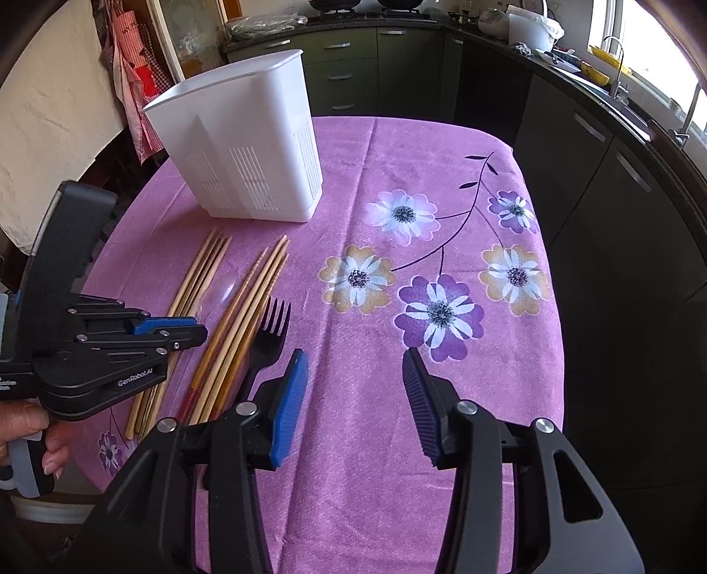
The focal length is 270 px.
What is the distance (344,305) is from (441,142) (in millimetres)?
270

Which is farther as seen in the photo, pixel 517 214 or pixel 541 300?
pixel 517 214

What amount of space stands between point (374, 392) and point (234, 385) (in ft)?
0.352

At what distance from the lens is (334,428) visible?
0.560ft

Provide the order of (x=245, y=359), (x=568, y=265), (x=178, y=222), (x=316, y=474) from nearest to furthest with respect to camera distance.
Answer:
(x=316, y=474)
(x=245, y=359)
(x=178, y=222)
(x=568, y=265)

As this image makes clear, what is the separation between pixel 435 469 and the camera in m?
0.150

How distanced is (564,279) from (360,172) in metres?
0.778

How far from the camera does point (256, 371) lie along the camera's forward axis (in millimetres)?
192

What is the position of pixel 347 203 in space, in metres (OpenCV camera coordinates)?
(-0.004, -0.090, 0.269)

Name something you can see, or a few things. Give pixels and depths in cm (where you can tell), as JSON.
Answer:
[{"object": "checked cloth", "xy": [141, 75]}, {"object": "fork", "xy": [269, 330], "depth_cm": 20.7}, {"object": "purple flowered cloth", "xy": [432, 273], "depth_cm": 22.2}]

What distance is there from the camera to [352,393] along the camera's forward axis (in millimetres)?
182

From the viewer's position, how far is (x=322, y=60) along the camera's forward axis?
1.151 meters

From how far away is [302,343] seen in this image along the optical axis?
7.98 inches

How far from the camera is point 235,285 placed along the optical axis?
0.233 meters

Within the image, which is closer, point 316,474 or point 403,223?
point 316,474

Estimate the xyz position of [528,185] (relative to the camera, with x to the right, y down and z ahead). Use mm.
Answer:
(652, -390, 790)

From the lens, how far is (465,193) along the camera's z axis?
266mm

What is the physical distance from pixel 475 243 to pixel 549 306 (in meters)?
0.092
